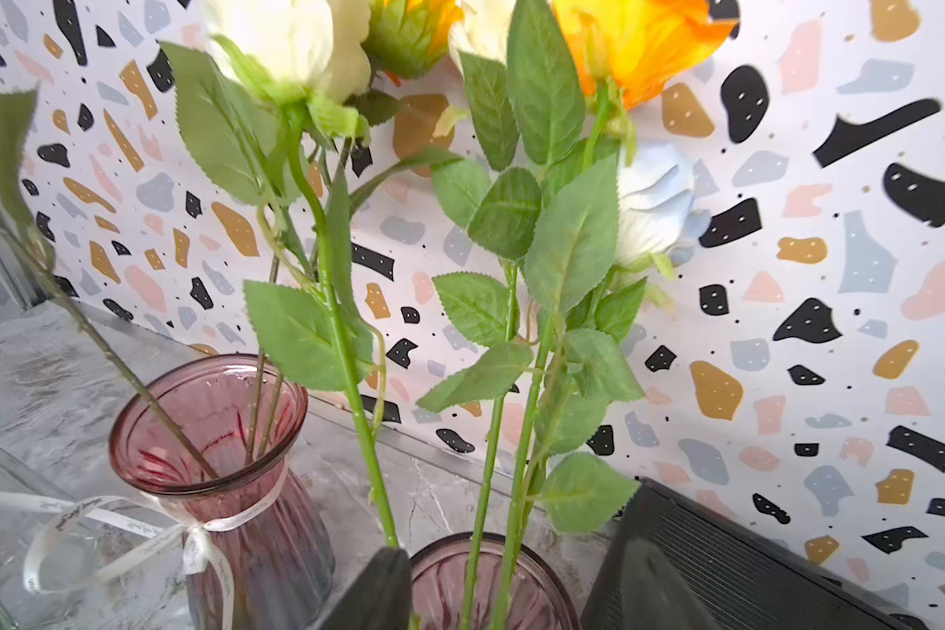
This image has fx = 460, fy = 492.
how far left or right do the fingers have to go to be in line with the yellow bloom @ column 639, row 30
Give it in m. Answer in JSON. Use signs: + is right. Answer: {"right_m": 0.046}
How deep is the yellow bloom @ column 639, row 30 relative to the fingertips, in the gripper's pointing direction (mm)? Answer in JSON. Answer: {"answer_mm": 146}
